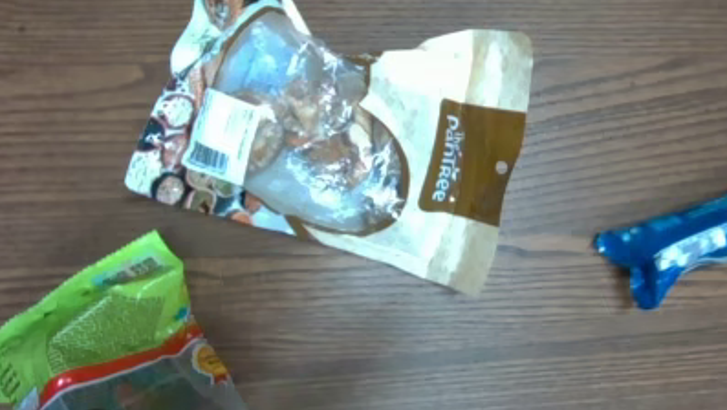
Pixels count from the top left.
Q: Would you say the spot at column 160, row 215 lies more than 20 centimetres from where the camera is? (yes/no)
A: Yes
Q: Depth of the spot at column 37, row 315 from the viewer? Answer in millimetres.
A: It's roughly 326 millimetres from the lens.
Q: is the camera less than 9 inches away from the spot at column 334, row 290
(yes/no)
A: No
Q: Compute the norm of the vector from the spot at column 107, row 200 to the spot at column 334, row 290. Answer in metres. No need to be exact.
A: It's about 0.15 metres.
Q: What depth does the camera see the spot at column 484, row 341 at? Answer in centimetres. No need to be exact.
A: Maybe 38 centimetres.
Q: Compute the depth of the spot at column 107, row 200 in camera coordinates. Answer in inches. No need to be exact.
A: Depth: 15 inches.
